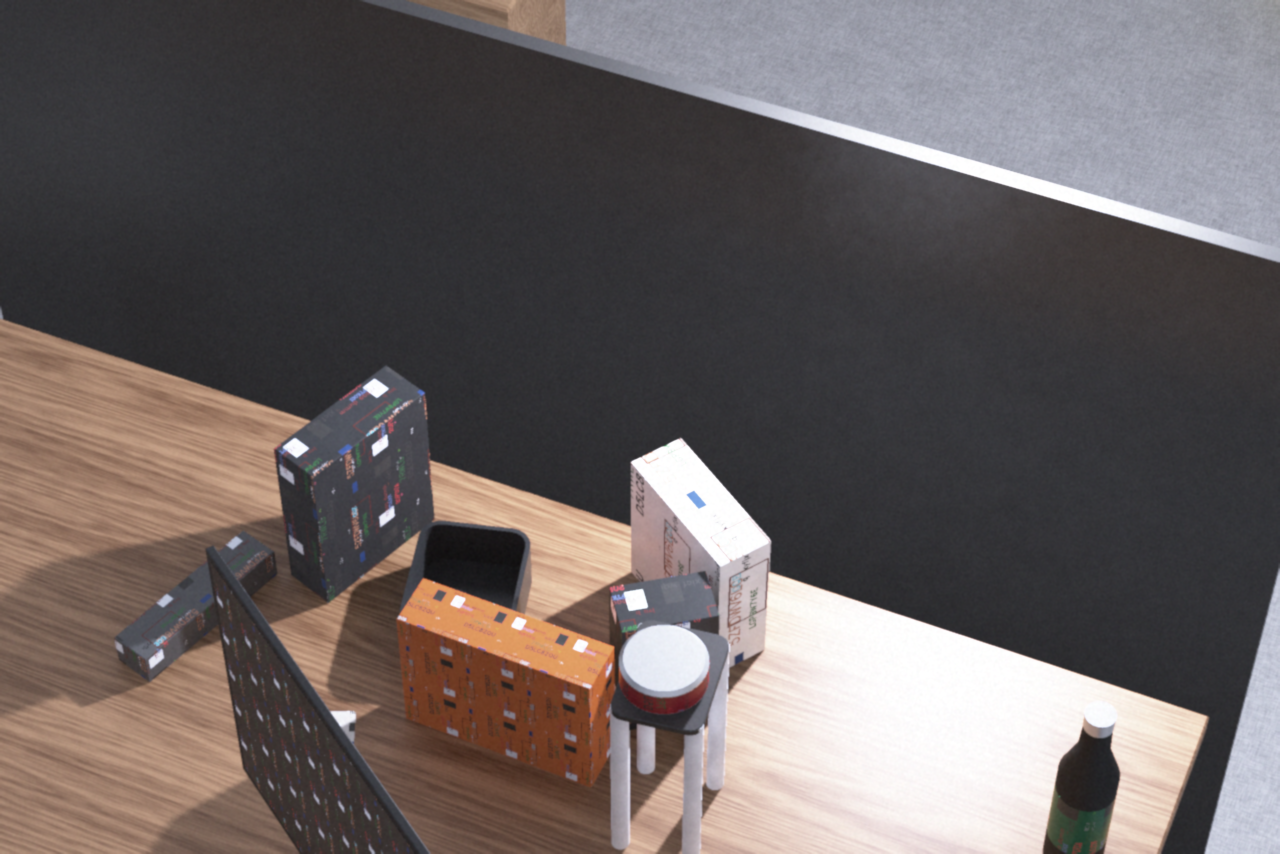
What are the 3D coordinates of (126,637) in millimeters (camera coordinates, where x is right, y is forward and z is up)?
(-534, 2992, -219)

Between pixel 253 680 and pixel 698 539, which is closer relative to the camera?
pixel 253 680

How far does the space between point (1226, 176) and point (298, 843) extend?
7.765 feet

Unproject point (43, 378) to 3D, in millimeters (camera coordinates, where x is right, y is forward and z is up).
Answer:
(-683, 3294, 56)

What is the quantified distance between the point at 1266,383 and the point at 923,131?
5.505 feet

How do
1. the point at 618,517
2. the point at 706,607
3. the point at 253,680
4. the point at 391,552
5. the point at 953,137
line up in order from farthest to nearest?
the point at 953,137 > the point at 618,517 > the point at 391,552 > the point at 706,607 > the point at 253,680

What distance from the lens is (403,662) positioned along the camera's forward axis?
289.9 cm

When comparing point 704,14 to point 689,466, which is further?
point 704,14

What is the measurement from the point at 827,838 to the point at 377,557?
1.930 ft

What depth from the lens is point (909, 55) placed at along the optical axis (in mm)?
4758

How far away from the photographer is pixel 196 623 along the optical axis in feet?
9.900

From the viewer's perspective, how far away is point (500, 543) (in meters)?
3.080

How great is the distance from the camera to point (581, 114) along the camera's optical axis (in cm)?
315.8

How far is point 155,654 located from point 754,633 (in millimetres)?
622

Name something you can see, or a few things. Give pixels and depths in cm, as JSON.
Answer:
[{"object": "box", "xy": [506, 681], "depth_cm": 284.3}]

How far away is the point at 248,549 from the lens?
3073 millimetres

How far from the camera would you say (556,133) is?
10.481 ft

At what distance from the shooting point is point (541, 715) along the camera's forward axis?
9.380ft
